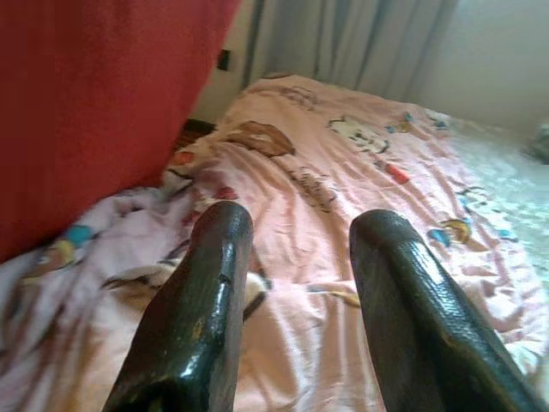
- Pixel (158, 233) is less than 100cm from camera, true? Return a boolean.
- true
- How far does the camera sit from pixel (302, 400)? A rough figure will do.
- about 36cm
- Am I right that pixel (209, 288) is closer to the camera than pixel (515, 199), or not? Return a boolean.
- true
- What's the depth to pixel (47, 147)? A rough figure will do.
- about 32cm
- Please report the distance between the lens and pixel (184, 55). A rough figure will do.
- about 47cm
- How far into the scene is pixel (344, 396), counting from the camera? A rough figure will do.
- about 39cm
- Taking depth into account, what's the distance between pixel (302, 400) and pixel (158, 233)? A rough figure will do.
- about 33cm
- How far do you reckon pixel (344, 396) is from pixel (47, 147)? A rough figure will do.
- about 40cm
